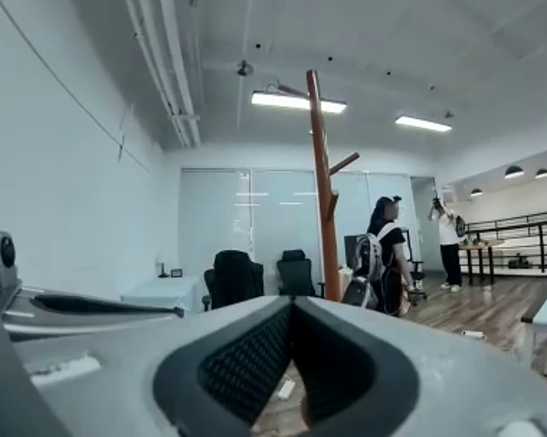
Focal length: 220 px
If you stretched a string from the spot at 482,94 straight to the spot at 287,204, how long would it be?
458 cm
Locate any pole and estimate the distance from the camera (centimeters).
324,187, 50 cm
